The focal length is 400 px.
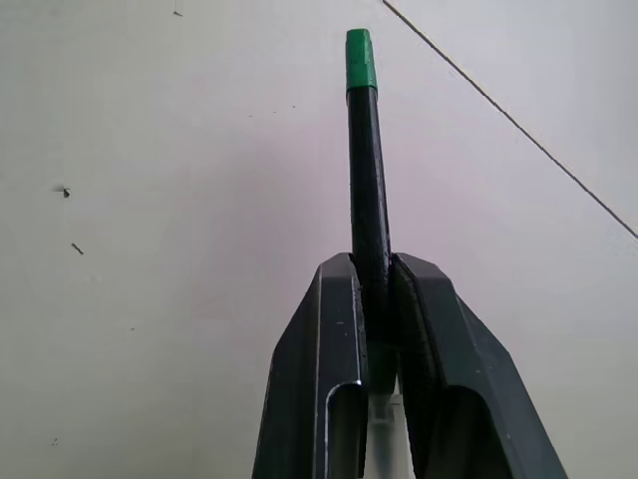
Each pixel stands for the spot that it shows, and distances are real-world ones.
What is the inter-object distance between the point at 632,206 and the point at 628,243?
2.3 cm

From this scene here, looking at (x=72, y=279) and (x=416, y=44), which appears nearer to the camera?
(x=72, y=279)

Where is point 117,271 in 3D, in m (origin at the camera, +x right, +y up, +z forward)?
(-0.065, -0.011, 0.129)

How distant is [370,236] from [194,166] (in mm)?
86

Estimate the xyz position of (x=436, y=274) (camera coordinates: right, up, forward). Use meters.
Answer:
(0.024, -0.007, 0.076)

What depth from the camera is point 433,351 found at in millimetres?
62

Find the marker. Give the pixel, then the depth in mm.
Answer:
(367,179), 94 mm

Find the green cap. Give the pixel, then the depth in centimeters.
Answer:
(357, 61), 10.4 centimeters

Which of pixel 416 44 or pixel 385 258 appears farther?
pixel 416 44

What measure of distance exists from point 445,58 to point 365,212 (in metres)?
0.155

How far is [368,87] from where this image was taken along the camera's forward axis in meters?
0.101

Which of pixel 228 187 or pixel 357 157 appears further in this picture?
pixel 228 187

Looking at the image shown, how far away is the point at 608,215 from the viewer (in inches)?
7.50

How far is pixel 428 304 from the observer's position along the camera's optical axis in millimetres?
69

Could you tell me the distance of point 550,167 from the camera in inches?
7.61

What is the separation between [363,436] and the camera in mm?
63

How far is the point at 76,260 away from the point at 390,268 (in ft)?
0.340

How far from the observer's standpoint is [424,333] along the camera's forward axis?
0.214 feet

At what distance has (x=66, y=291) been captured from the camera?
0.407ft
